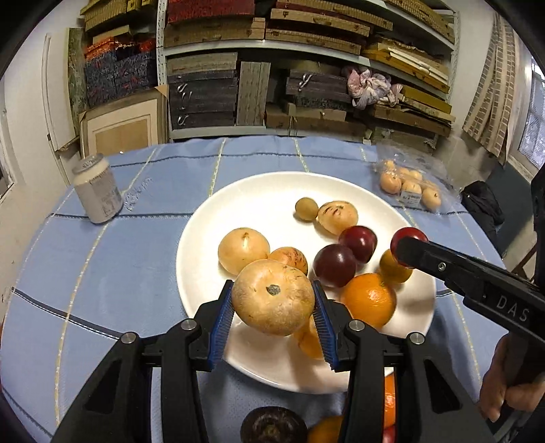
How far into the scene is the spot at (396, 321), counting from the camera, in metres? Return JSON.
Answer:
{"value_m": 0.159}
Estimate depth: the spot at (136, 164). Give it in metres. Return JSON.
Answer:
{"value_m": 0.351}
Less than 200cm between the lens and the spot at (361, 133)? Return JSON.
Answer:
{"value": true}
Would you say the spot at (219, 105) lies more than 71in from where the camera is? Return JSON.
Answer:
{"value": false}
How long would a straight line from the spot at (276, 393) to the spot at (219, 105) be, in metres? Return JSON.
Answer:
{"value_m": 1.242}
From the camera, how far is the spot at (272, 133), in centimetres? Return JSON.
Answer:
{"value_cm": 112.8}
